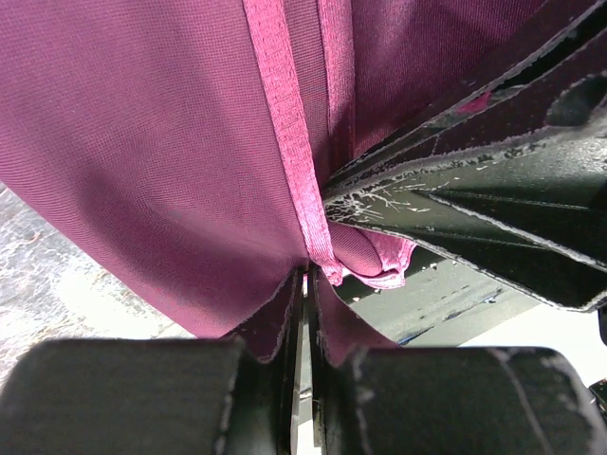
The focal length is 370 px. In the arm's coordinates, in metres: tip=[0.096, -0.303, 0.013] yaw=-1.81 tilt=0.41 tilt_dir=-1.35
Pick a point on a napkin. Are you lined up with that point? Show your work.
Napkin: pixel (172, 161)
Going straight down, the gripper lands at: (299, 265)
Gap right in the image ~ -0.038 m
Gap up in the image ~ 0.057 m
Image right, in the arm's axes = (cos(yaw), sin(yaw)) = (cos(-1.81), sin(-1.81)) = (-0.237, -0.972)
Image up, in the arm's axes = (-sin(yaw), cos(yaw)) = (0.972, -0.237)
Move = gap right * image right + gap up * image up = -0.038 * (-0.237, -0.972) + 0.057 * (0.972, -0.237) = (0.064, 0.023) m
Target = tip + move = (0.096, -0.303) + (0.064, 0.023) = (0.160, -0.280) m
Length of the move = sqrt(0.064**2 + 0.023**2) = 0.068 m
Lined up (within 0.02 m)? 0.068 >= 0.02, so no
